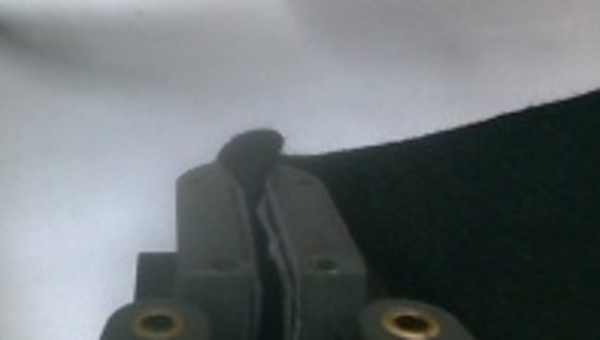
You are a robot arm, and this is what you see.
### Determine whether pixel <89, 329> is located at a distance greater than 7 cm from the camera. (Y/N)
Y

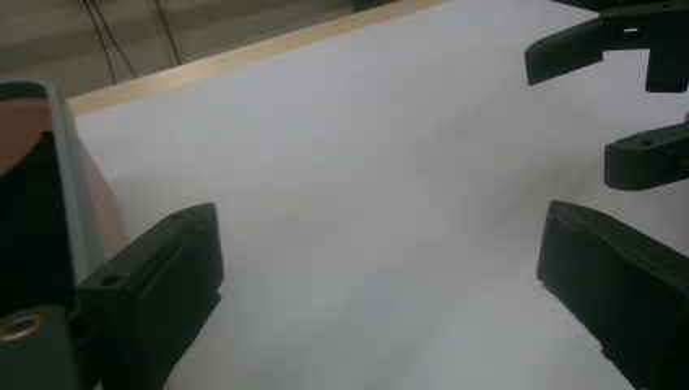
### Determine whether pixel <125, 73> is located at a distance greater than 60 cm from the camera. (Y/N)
Y

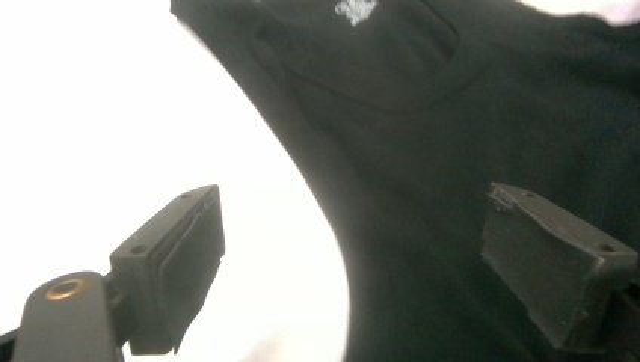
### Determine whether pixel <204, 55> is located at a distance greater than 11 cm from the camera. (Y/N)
Y

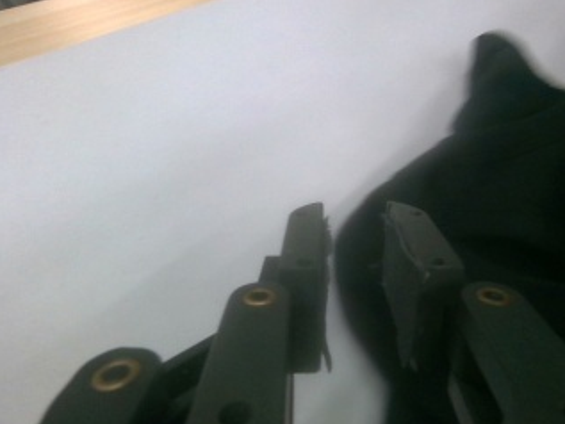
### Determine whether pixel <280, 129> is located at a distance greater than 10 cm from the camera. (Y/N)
Y

